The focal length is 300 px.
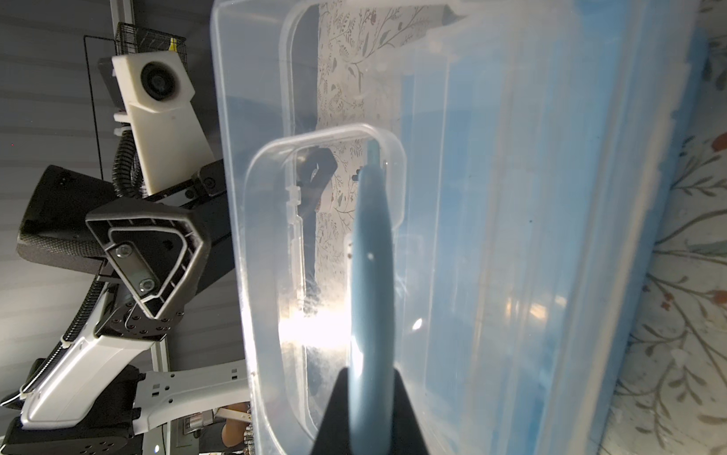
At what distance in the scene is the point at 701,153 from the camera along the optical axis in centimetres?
13.8

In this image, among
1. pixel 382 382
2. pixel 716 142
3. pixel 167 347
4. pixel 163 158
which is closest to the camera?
pixel 382 382

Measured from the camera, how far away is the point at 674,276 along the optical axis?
151mm

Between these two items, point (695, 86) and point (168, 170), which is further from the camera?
point (168, 170)

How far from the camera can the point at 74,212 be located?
0.721ft

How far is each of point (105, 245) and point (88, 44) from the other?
617mm

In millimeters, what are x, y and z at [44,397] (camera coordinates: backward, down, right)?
(-323, 164, -330)

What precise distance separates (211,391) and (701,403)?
541 mm

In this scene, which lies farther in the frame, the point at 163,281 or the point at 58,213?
the point at 58,213

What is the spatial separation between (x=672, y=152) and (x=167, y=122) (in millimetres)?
296

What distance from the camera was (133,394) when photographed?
0.437m

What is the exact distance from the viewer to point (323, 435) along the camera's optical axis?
69 mm

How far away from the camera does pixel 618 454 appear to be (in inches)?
7.18

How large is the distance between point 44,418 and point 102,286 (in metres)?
0.188

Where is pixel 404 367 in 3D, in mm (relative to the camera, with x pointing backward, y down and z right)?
(-252, 109, 34)

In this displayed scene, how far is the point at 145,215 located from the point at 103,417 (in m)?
0.398

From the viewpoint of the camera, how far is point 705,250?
0.460 feet

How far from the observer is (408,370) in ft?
0.826

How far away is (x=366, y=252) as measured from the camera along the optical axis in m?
0.065

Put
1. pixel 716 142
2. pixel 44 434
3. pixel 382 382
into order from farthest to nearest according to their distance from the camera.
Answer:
pixel 44 434 > pixel 716 142 > pixel 382 382

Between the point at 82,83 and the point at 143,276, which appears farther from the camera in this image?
the point at 82,83

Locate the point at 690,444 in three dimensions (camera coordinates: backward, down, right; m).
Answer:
(-0.152, 0.103, 0.167)

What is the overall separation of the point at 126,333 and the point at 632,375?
0.398m
